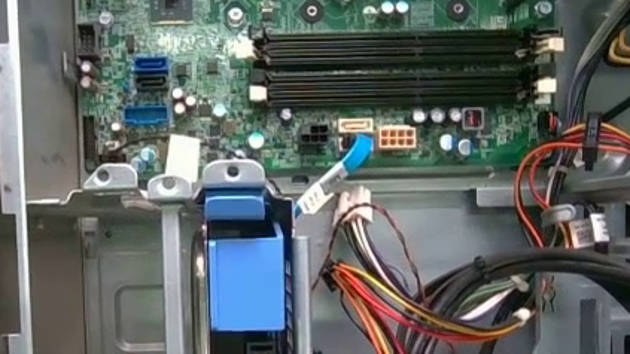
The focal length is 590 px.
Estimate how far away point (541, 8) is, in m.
0.30
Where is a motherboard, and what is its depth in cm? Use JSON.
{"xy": [264, 26], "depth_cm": 30.5}
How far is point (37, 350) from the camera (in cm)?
23.5
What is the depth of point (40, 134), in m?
0.26
